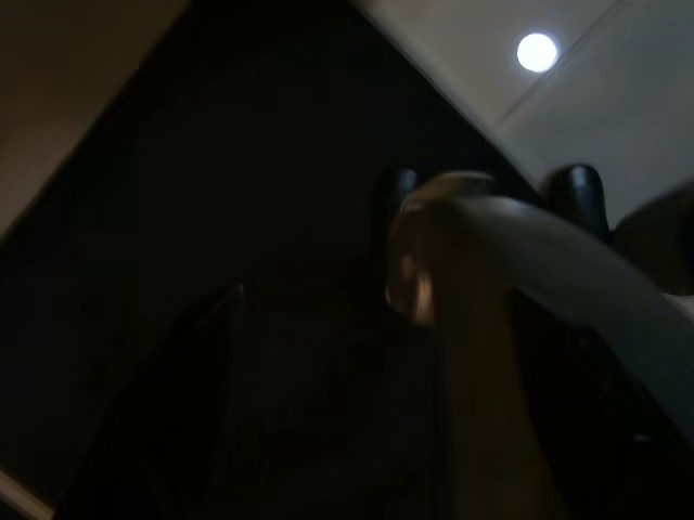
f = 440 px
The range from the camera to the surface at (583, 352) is 7.2 centimetres.
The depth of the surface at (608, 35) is 54.5 centimetres.
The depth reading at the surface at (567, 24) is 54.5 centimetres.
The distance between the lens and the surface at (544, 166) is 56.3 centimetres.
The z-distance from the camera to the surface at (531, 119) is 56.1 centimetres.
